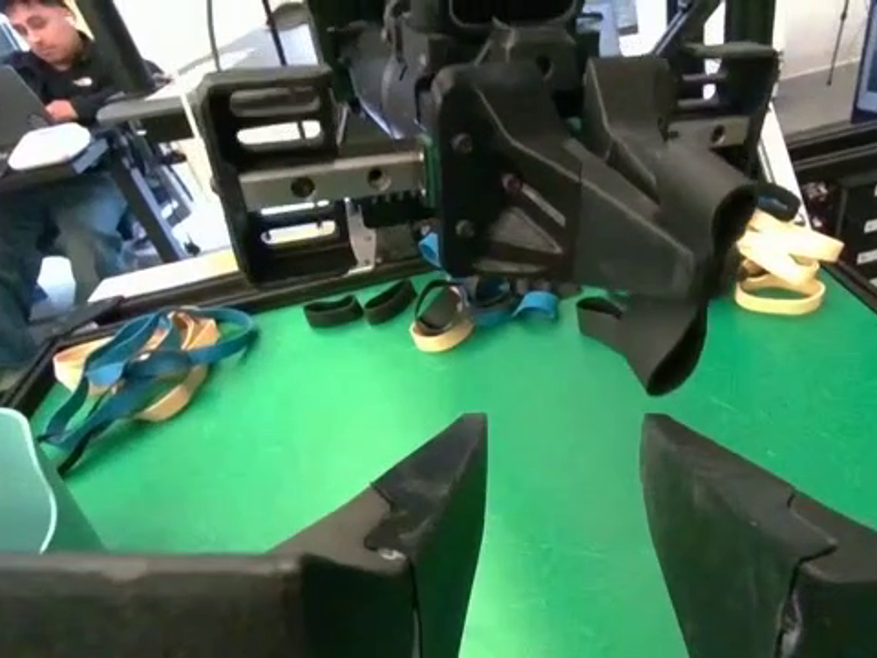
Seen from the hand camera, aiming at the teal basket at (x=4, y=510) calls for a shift down.
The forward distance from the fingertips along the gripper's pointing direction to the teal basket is 0.205m.
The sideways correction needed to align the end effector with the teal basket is 0.326m left.
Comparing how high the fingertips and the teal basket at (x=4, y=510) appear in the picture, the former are higher.
